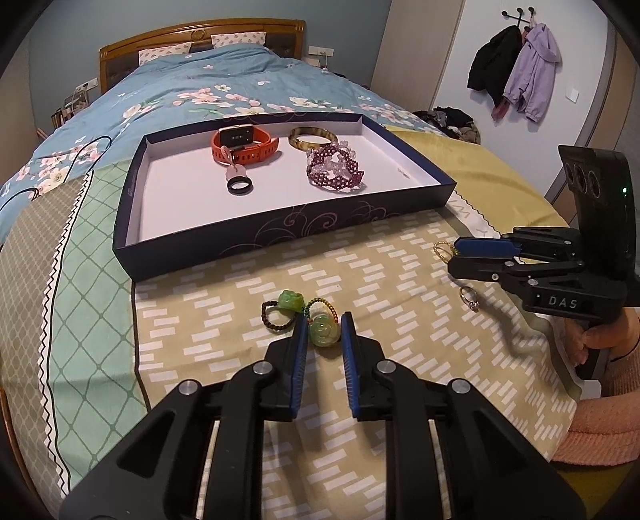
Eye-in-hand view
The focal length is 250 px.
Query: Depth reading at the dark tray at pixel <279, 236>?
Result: about 16.4 cm
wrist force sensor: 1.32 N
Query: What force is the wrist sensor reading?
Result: The wrist force sensor reads 1.32 N.
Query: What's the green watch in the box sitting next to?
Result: The watch strap is orange-red, not green, and it sits next to a gold-toned bangle and a small black ring on a pink strap.
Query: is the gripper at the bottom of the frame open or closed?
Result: It's open, with a gap between the two jaws.
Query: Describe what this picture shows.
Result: A wrist-camera view of a bedroom where black gripper jaws point at two green-stone rings on a patterned cloth, with an open box of accessories behind them and a hand holding another gripper on the right.
